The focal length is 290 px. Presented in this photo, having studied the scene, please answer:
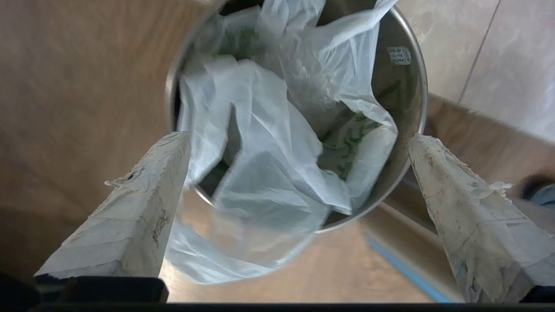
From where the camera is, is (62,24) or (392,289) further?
(392,289)

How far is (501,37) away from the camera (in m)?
0.564

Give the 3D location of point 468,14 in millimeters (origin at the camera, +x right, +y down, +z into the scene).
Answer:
(362, -268, 540)

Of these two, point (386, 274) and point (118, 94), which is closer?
point (118, 94)

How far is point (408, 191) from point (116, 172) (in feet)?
1.630

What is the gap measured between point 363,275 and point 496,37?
55.6 cm

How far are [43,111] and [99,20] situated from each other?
0.523ft

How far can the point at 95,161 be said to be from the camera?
452mm

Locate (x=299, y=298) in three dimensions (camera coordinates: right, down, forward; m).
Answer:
(0.046, 0.296, 0.590)

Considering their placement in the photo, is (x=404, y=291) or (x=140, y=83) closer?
(x=140, y=83)

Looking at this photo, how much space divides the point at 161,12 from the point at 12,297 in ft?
1.664

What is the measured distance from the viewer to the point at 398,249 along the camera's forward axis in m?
0.513

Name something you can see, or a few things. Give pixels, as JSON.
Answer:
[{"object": "trash bag", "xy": [276, 175]}]

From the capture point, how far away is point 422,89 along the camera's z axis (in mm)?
238

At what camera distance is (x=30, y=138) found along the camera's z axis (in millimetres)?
426

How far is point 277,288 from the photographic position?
57.4 cm

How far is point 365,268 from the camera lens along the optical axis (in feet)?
2.018

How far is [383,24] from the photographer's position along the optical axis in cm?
23.3
